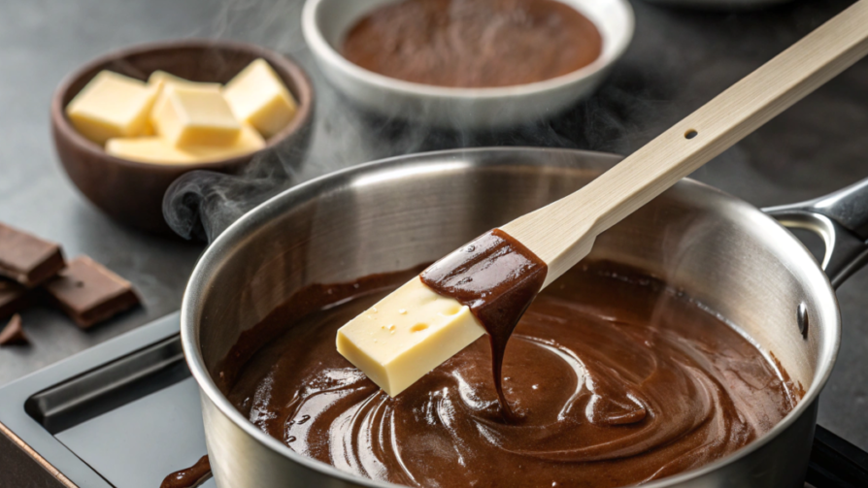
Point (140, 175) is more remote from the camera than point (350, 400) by 10 centimeters.
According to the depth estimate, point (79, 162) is 56 centimeters from the camera.
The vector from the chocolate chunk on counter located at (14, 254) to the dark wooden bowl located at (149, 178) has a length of 6 centimeters.
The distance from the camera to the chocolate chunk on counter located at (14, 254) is 54 centimeters.
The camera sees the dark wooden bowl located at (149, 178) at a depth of 55 centimeters.
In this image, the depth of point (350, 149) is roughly 61 centimeters.
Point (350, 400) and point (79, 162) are 18 centimeters apart.
